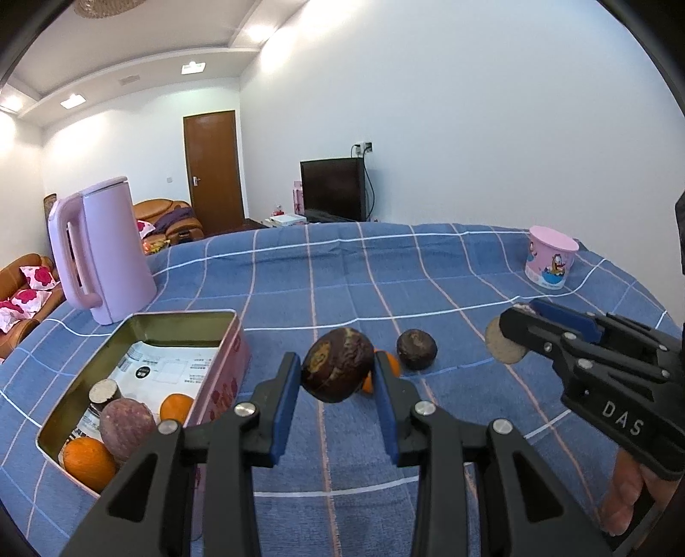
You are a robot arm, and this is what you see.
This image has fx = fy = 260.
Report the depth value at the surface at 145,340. 252 mm
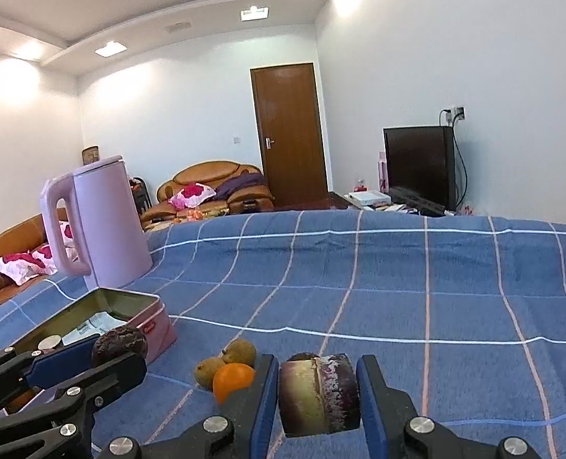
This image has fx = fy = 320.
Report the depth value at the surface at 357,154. 3207 mm
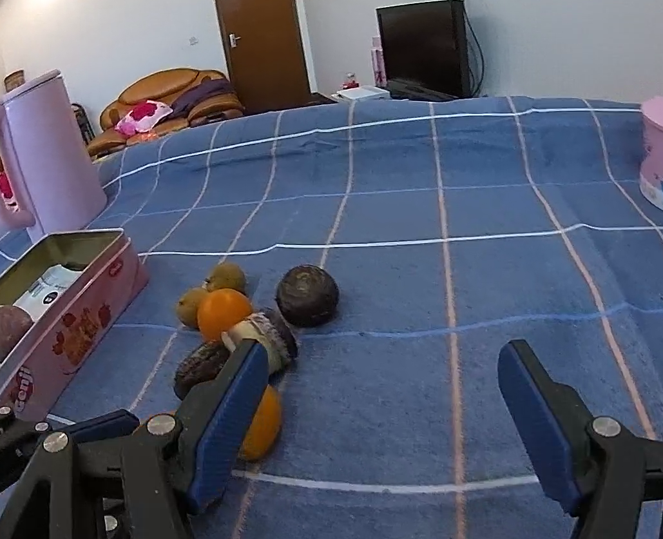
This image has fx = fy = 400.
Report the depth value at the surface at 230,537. 136 mm
